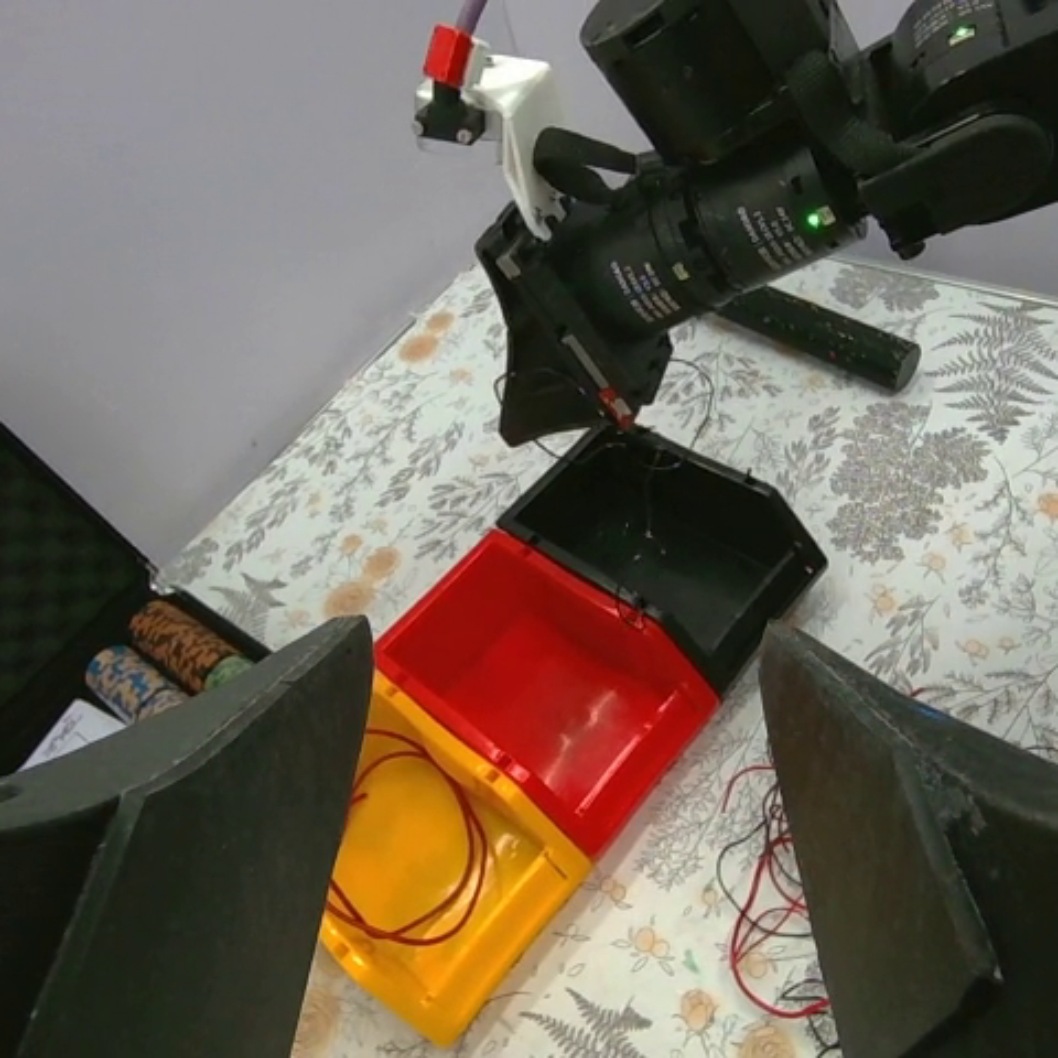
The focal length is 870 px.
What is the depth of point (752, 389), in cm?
71.2
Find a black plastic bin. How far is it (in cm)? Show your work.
Location: (691, 541)
Edge pixels: (567, 456), (781, 616)
Apparent size = sqrt((781 - 567)^2 + (616 - 456)^2) = 267 px
Physical size: about 18.0 cm
Depth = focal length * physical size / apparent size = 870 * 18.0 / 267 = 58.7 cm
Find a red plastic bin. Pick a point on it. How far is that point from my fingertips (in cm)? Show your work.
Where the fingertips would meet: at (565, 641), depth: about 14.9 cm
Red plastic bin: at (549, 677), depth: about 58.7 cm
Forward = object depth - fingertip depth = 58.7 - 14.9 = 43.8 cm
Right of the fingertips: about -1.4 cm
Down from the fingertips: about 7.7 cm
Distance = sqrt(forward^2 + right^2 + down^2) = sqrt(43.8^2 + (-1.4)^2 + 7.7^2) = 44.5 cm
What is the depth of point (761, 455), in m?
0.668
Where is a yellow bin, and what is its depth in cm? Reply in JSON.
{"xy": [402, 860], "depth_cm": 52.9}
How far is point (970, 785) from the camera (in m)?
0.079
